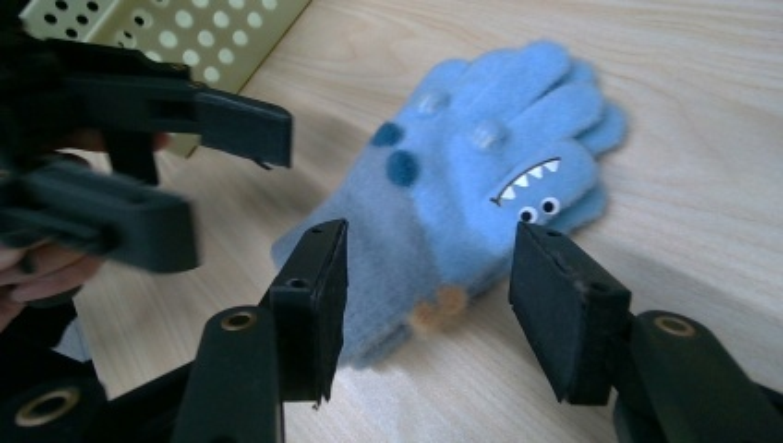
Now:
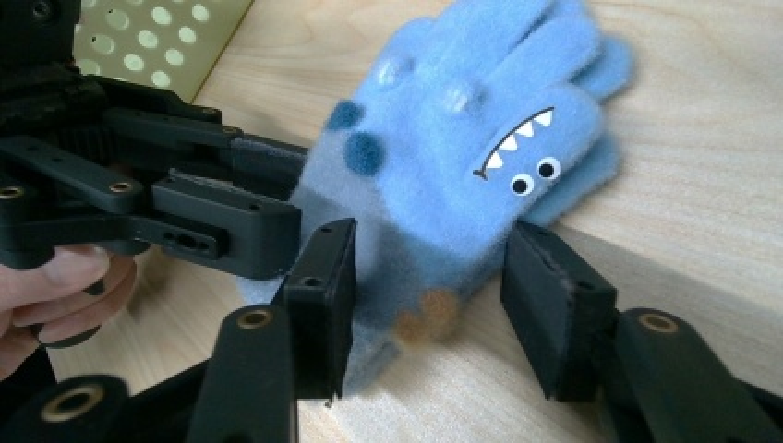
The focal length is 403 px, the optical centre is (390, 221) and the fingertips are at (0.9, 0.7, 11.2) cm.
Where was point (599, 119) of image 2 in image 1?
[594, 172]
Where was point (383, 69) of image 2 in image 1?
[424, 100]
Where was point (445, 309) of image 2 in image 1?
[458, 302]
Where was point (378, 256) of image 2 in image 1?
[404, 254]
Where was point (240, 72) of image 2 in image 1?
[285, 78]
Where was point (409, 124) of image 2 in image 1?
[442, 150]
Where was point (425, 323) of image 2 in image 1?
[439, 313]
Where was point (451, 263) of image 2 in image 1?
[466, 266]
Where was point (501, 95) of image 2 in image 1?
[519, 139]
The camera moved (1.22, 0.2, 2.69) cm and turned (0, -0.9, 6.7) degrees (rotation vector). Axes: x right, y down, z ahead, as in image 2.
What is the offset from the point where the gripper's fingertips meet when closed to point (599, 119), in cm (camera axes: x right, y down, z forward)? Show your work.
Match in image 1: (594, 172)
Lens distortion: small
With the camera's turn undone = (594, 172) rotated by (0, 0.9, -6.7) degrees = (595, 148)
Disparity in y = 148 - 119 = 29 px
Pixels from centre = 148 - 221 = -73 px
Depth = (focal length * move down - pixels from centre * move ahead) / disparity = (403 * 0.2 - (-73) * 2.69) / 29 = (80.6 - (-196.37)) / 29 = 276.97 / 29 = 9.6 cm
Right of the camera = (x - centre x) * depth / focal length = (599 - 390) * 9.6 / 403 = 5.0 cm
Down from the camera = (y - centre y) * depth / focal length = (119 - 221) * 9.6 / 403 = -2.4 cm
Offset = (right, down, depth) - fingertips = (5.0, -2.4, 9.6) - (0.9, 0.7, 11.2) = (4.1, -3.1, -1.6) cm
Is that point where the fingertips would close? no
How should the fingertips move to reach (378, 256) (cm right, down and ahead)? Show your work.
Match in image 1: (404, 254)
Lens distortion: small
With the camera's turn undone = (404, 254) rotated by (0, 0.9, -6.7) degrees = (414, 252)
Disparity in x = 414 - 378 = 36 px
Pixels from centre = 414 - 390 = 24 px
Depth = (focal length * move right - pixels from centre * move ahead) / disparity = (403 * 1.22 - 24 * 2.69) / 36 = (491.66 - 64.56) / 36 = 427.1 / 36 = 11.9 cm
Right of the camera = (x - centre x) * depth / focal length = (378 - 390) * 11.9 / 403 = -0.4 cm
Down from the camera = (y - centre y) * depth / focal length = (256 - 221) * 11.9 / 403 = 1.0 cm
Offset = (right, down, depth) - fingertips = (-0.4, 1.0, 11.9) - (0.9, 0.7, 11.2) = (-1.3, 0.3, 0.7) cm
Is that point where the fingertips would close? maybe
